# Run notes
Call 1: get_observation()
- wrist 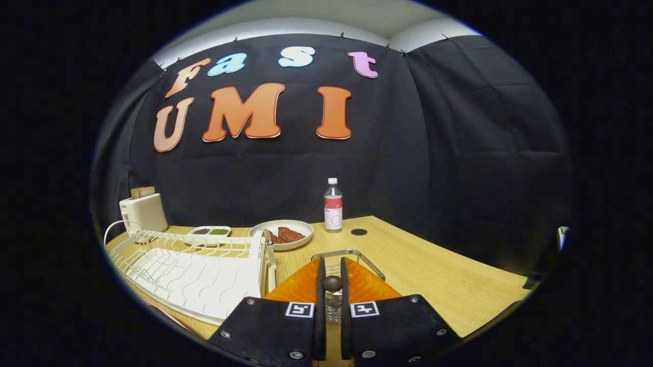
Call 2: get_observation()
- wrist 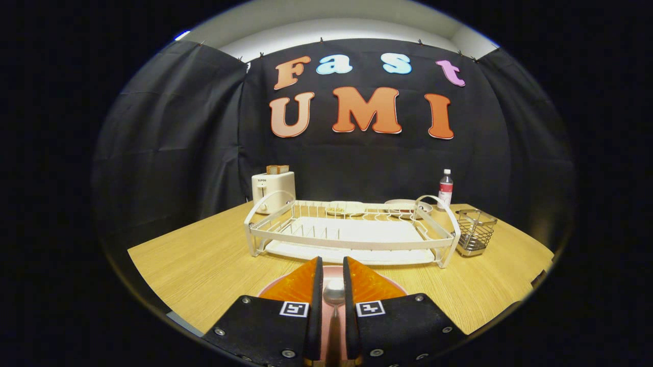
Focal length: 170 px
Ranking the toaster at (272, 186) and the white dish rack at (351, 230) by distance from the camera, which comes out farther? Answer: the toaster
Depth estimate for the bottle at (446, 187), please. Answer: 0.540 m
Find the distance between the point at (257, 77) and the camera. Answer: 0.818 m
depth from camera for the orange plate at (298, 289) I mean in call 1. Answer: 0.089 m
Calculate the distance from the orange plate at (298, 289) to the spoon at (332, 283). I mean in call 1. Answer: 0.023 m
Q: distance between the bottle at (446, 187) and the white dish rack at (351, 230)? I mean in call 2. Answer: 0.433 m
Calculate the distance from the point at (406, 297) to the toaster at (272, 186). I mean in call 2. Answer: 0.537 m
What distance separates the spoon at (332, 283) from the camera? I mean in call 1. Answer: 0.097 m
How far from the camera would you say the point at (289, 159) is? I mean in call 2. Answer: 0.886 m
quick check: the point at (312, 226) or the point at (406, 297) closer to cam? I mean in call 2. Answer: the point at (406, 297)
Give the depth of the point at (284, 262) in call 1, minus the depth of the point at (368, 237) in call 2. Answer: -0.067 m
